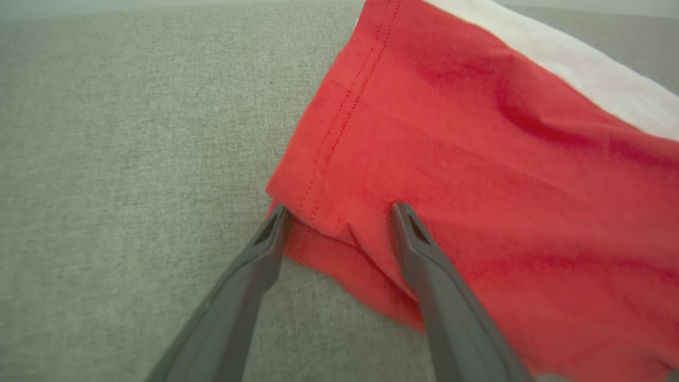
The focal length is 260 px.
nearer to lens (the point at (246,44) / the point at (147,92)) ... The point at (147,92)
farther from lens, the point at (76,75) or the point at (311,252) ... The point at (76,75)
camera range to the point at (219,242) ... 0.087 m
